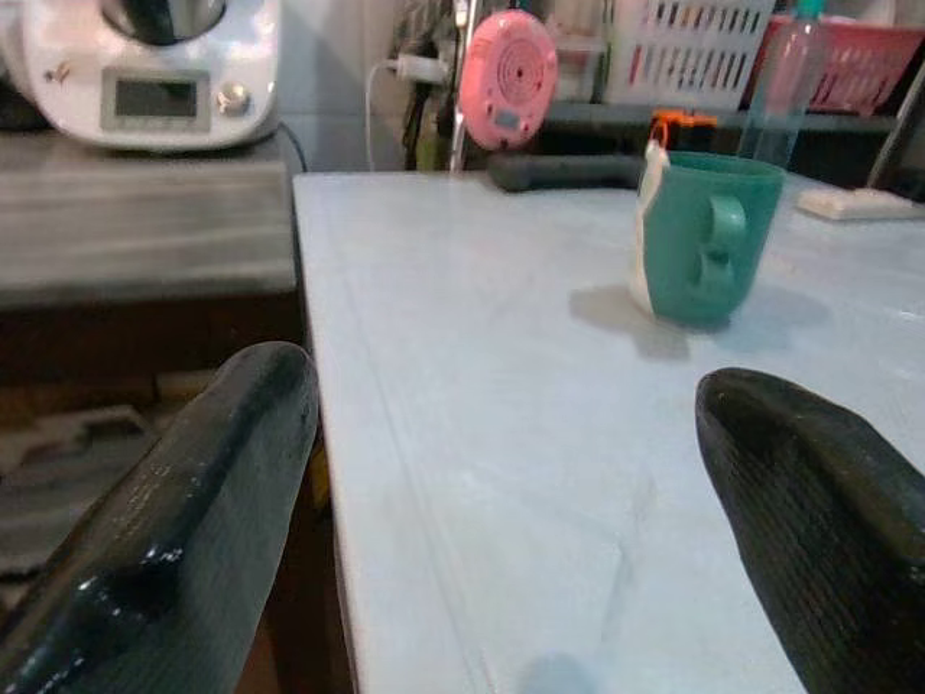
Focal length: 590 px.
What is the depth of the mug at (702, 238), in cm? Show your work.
Real span ≈ 7.4 cm
Opposite edges: (636, 226), (763, 250)
Span in pixels = sqrt((763 - 636)^2 + (250 - 226)^2) = 129 px
Distance = focal length * real span / span in pixels = 590 * 7.4 / 129 = 33.8 cm
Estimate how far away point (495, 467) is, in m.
0.24
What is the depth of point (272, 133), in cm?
89.0
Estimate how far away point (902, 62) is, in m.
0.95
